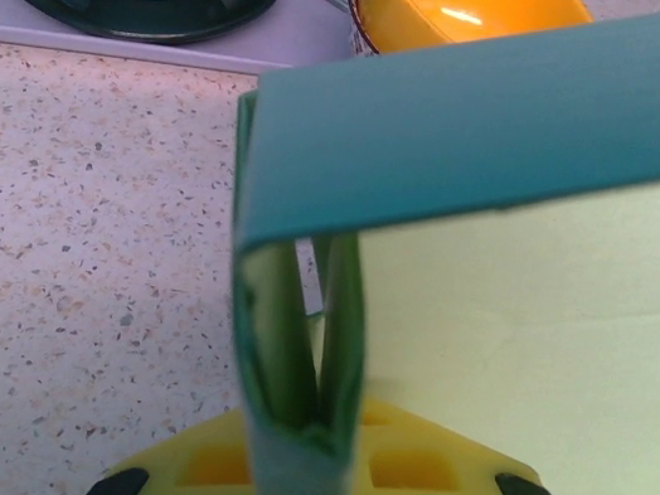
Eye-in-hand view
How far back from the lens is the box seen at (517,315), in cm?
around 7.9cm
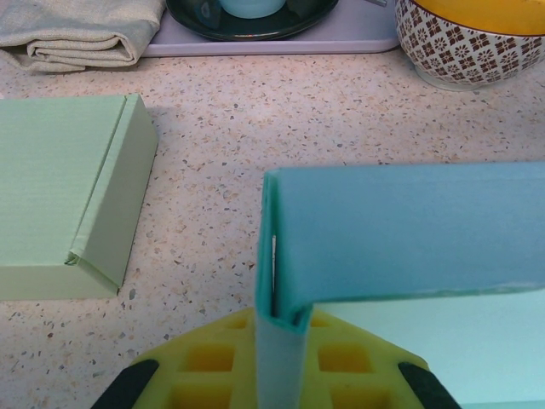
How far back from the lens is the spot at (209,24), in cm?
around 26.8cm
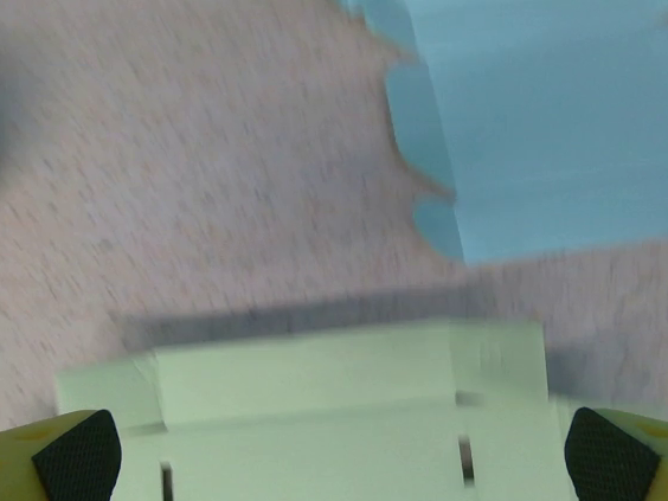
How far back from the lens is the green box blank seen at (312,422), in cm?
around 23.4cm
